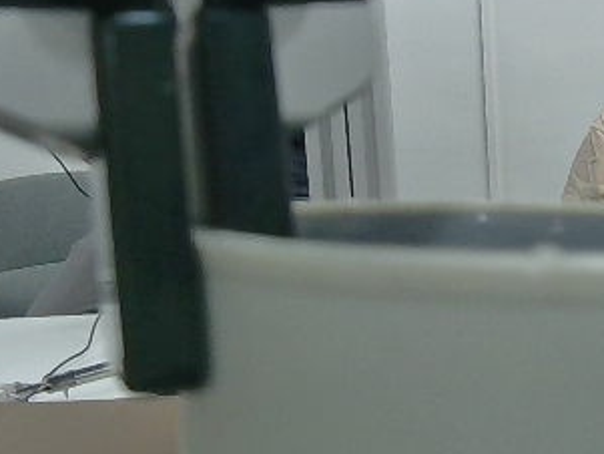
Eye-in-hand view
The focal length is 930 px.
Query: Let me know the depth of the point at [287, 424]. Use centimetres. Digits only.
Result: 9.7
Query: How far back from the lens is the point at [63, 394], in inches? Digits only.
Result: 41.3
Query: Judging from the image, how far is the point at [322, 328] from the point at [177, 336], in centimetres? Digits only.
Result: 2.0
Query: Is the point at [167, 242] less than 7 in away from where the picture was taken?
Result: Yes
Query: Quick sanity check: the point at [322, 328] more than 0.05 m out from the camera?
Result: Yes
